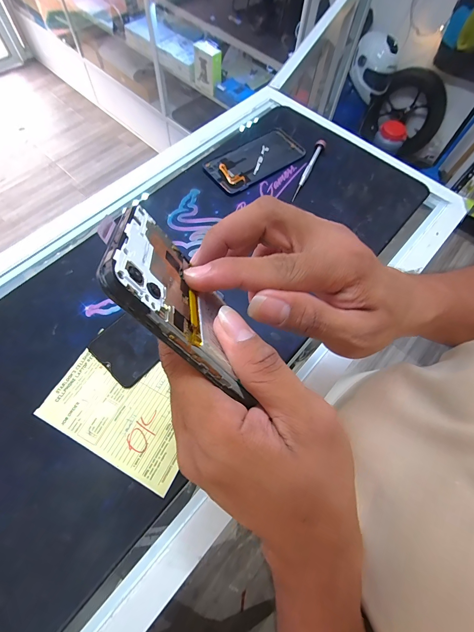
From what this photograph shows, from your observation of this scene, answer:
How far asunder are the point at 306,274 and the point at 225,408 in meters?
0.081

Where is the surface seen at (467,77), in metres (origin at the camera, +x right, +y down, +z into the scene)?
(1.277, -1.320, 1.622)

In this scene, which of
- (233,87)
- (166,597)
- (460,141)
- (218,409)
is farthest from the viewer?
(460,141)

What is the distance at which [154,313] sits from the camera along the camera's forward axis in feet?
0.346

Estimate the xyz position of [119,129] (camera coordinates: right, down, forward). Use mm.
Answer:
(-838, -1326, 2087)

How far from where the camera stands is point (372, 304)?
0.555 feet

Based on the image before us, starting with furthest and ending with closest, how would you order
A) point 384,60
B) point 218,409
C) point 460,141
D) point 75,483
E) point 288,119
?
point 460,141 > point 384,60 > point 288,119 > point 75,483 > point 218,409

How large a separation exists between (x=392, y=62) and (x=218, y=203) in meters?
1.985

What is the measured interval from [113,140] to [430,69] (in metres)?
2.040

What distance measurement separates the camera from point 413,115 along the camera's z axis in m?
1.820

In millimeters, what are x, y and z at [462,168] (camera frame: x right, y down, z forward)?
(1388, -907, 1806)

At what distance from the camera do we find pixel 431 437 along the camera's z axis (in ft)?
0.665

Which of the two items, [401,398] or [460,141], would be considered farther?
[460,141]

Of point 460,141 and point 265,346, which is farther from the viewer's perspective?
point 460,141

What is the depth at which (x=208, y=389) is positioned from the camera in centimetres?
12.7

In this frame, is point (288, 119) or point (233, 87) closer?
point (288, 119)

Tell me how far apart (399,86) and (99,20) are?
1741 mm

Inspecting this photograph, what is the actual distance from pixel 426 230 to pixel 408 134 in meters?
1.995

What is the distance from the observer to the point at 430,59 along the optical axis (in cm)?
170.4

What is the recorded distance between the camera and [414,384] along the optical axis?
9.95 inches

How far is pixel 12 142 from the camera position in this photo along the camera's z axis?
197.8cm

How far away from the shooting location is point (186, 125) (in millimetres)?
1642

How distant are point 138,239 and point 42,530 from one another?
0.286 metres
